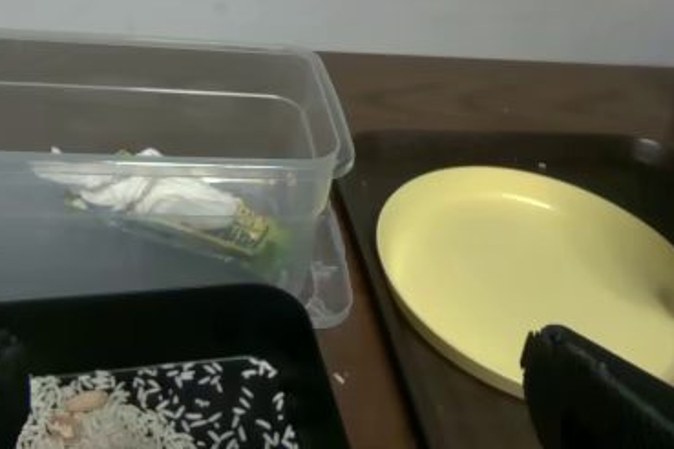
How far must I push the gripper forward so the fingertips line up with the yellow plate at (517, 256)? 22.5 centimeters along the approach axis.
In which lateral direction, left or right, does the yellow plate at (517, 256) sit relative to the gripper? Hmm, right.
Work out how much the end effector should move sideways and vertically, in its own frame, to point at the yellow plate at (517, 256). Go 14.9 centimeters right and 14.4 centimeters down.
